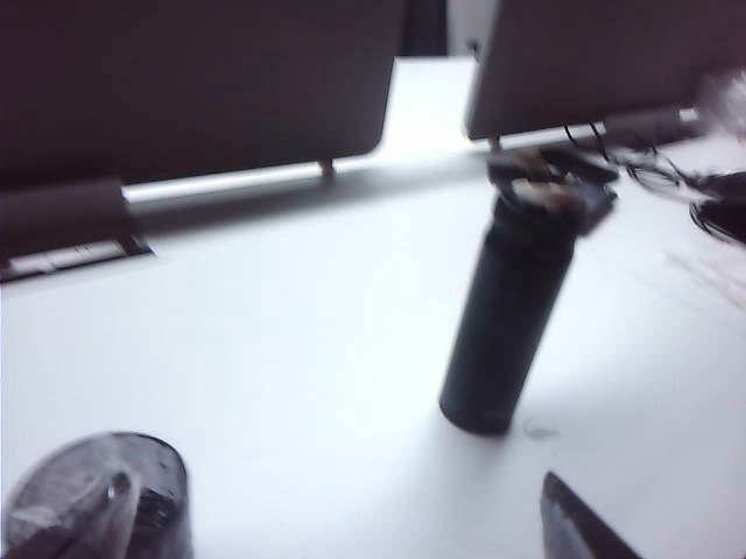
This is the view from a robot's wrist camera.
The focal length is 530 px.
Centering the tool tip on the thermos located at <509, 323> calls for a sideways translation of 0.098 m right.
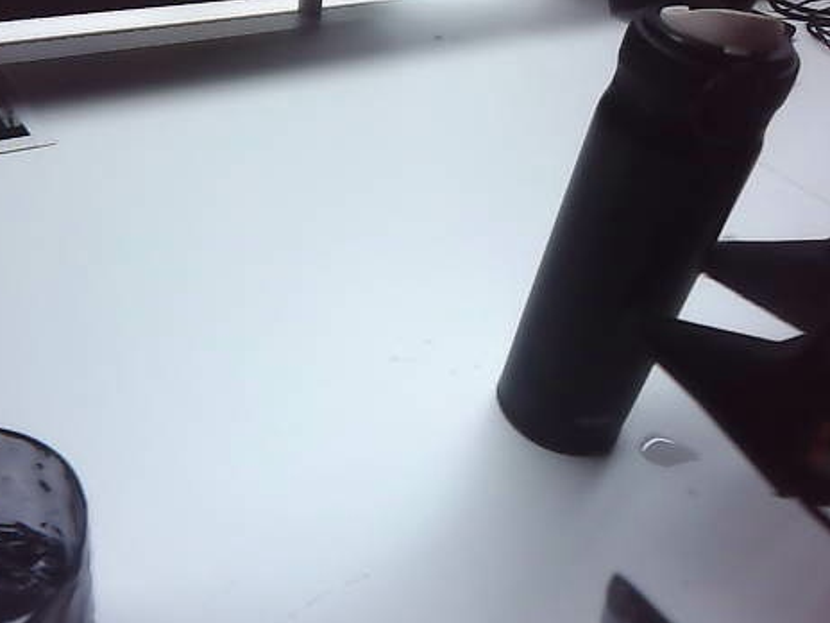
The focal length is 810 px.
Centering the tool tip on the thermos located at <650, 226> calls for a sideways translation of 0.123 m right.
